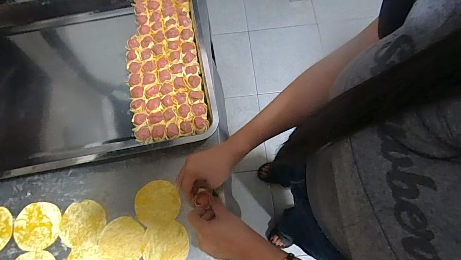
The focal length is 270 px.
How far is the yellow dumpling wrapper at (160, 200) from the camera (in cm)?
50.6
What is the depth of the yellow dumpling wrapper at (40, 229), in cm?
50.1
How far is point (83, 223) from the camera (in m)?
0.497
